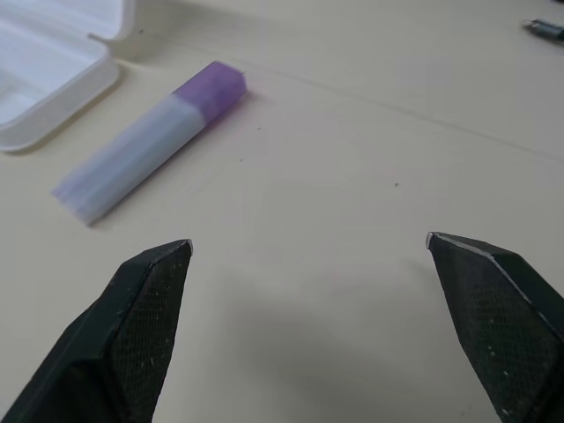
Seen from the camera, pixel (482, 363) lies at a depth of 3 inches.
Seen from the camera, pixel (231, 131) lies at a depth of 8 inches.
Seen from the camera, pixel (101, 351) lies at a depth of 2 inches.
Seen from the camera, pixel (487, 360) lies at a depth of 3 inches.
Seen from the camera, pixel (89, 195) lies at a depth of 6 inches.
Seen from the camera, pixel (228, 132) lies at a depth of 8 inches.
